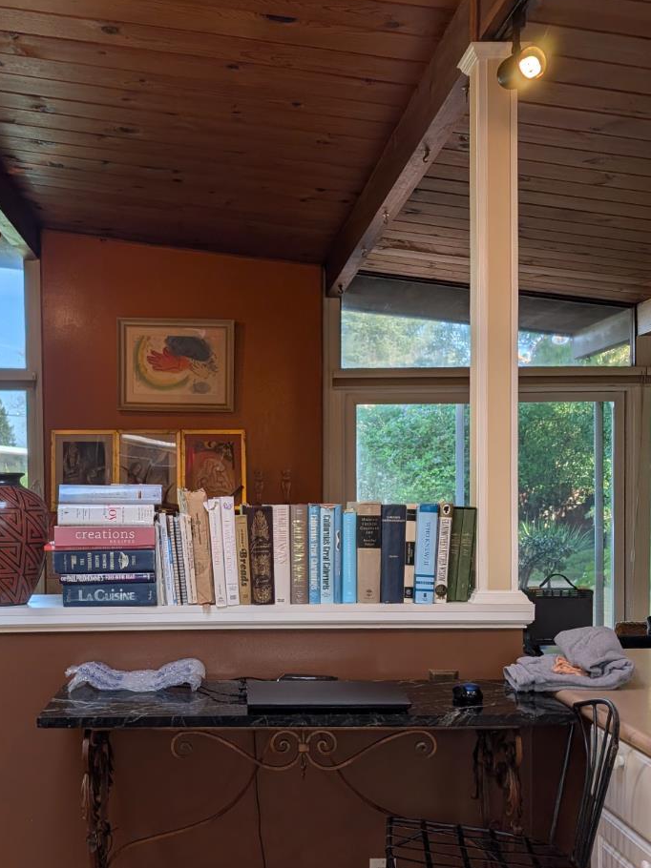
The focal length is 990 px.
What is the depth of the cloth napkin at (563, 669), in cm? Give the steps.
Opposite edges: (504, 669), (633, 663)
Real span ≈ 32.2 cm
Span in pixels = √((633 − 504)² + (669 − 663)²) = 129 px
Depth = focal length × real span / span in pixels = 990 × 32.2 / 129 = 247.1 cm
